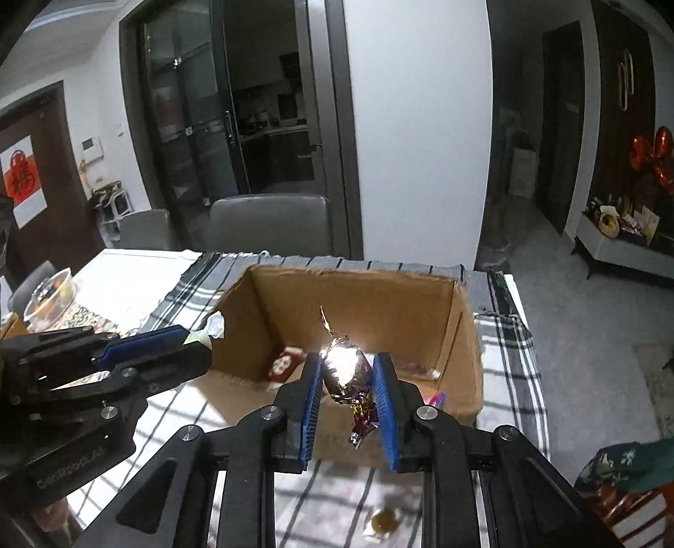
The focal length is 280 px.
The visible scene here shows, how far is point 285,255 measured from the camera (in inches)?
25.47

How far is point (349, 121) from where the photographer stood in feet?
3.583

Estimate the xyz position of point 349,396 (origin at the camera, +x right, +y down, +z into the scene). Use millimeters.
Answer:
(5, 53, 111)

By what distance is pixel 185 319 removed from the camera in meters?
0.473

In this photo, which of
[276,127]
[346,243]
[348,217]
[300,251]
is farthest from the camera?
[276,127]

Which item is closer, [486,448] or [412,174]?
[486,448]

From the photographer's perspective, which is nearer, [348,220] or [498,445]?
[498,445]

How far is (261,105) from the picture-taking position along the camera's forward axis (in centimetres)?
316.3

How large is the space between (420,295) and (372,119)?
1.050 m

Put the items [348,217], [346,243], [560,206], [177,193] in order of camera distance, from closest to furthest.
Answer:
[348,217] → [346,243] → [177,193] → [560,206]

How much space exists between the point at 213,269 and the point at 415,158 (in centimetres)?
95.1

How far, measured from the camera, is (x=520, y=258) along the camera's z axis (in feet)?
5.695

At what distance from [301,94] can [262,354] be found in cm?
364.0

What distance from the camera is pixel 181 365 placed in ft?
0.367

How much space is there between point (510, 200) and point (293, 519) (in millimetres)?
3346

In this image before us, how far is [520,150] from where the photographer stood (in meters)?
2.382

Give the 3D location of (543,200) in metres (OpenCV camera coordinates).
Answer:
(2.250, -0.842, 2.318)

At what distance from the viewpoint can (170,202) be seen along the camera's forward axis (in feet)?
5.903

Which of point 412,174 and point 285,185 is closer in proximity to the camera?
point 412,174

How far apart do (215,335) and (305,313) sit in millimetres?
179

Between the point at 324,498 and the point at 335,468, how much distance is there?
0.126 ft

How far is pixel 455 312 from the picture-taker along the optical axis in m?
0.253

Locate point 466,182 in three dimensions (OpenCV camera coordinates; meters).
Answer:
(0.580, -0.421, 1.095)
